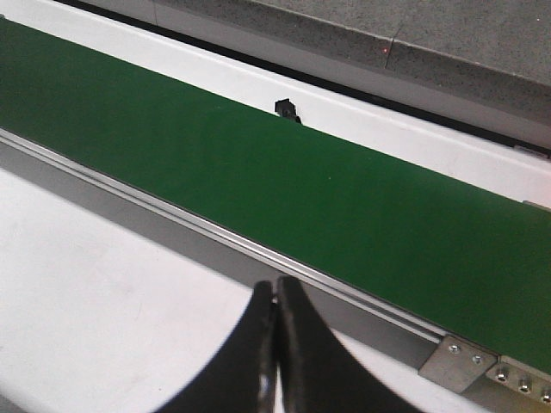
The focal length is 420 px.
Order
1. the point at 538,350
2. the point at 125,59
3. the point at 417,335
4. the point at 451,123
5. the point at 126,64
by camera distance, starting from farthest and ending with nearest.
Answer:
1. the point at 125,59
2. the point at 451,123
3. the point at 126,64
4. the point at 417,335
5. the point at 538,350

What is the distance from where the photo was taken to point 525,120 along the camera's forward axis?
488mm

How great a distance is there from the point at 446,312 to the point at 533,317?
6.0 cm

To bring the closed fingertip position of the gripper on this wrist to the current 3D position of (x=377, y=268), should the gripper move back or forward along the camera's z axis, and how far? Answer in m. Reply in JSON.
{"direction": "forward", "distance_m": 0.194}

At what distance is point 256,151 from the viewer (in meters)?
0.39

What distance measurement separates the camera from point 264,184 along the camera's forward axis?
362mm

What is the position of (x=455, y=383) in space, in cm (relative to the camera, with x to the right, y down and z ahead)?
(13.3, 13.5, 31.0)

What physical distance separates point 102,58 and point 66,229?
20.2 cm

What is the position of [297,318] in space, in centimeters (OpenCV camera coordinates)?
(0.5, 2.6, 8.9)

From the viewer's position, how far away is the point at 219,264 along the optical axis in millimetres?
384

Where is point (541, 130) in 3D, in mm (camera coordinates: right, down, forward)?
(308, -76, 489)

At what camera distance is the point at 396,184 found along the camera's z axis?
1.215 ft

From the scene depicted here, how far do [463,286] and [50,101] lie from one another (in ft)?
1.34

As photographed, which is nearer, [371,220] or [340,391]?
[340,391]

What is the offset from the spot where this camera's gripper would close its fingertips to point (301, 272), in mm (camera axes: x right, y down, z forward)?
(18, 24, 198)

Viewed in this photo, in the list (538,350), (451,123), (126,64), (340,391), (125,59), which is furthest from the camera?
(125,59)

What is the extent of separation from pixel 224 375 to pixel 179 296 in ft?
1.00

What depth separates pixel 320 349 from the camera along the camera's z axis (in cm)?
7.7

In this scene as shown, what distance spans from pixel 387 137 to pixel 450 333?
28.8cm

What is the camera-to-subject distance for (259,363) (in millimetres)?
74

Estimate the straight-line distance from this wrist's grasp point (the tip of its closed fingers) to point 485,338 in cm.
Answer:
21.9

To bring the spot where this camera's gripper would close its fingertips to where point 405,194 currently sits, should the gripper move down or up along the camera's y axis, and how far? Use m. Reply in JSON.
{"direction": "up", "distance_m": 0.033}

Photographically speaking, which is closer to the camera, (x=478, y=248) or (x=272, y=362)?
(x=272, y=362)

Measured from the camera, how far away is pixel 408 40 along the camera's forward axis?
19.21 inches

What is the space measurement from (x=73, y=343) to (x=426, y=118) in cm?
47.1

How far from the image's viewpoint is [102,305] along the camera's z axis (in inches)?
13.93

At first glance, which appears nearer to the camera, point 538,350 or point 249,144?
point 538,350
